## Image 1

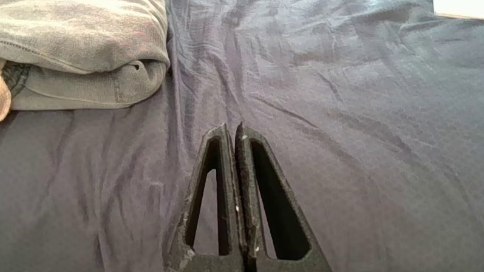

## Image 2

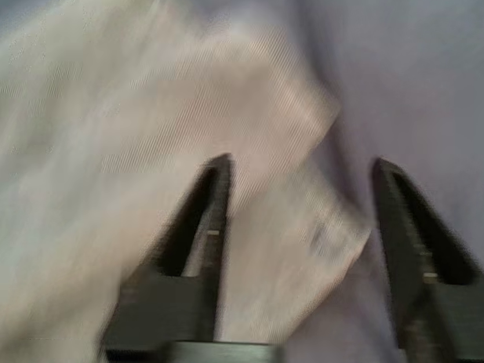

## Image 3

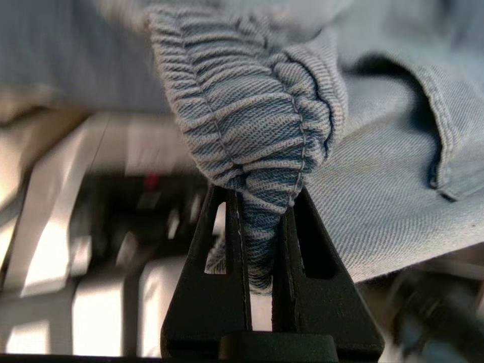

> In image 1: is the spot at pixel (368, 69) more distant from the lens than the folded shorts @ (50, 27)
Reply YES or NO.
YES
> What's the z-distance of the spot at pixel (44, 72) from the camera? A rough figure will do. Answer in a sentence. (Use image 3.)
The depth of the spot at pixel (44, 72) is 29 centimetres.
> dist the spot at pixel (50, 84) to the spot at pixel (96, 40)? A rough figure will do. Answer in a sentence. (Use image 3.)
The distance from the spot at pixel (50, 84) to the spot at pixel (96, 40) is 6 centimetres.
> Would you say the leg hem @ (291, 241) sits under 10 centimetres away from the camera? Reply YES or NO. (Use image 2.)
NO
